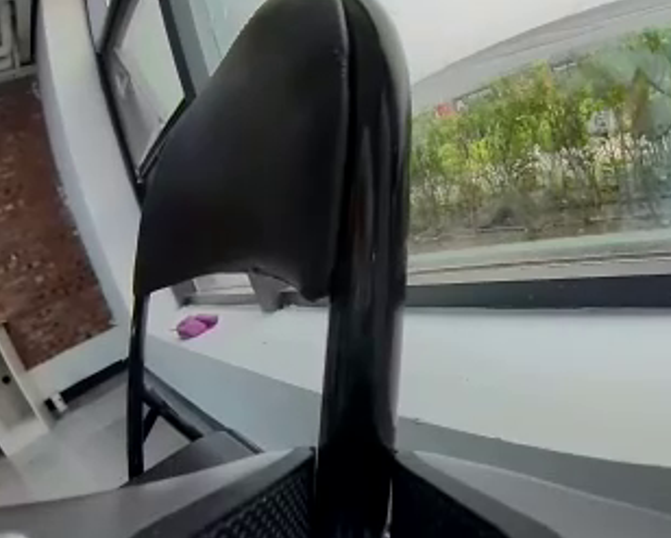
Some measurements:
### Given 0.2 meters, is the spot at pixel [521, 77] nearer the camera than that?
No

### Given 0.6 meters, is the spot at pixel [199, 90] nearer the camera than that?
No

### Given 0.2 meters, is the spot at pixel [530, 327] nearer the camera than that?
No

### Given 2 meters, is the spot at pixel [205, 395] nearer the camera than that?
Yes

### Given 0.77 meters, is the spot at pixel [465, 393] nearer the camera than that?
Yes

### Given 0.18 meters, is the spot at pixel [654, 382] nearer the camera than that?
No

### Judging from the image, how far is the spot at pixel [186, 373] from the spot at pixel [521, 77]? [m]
Approx. 1.180 meters

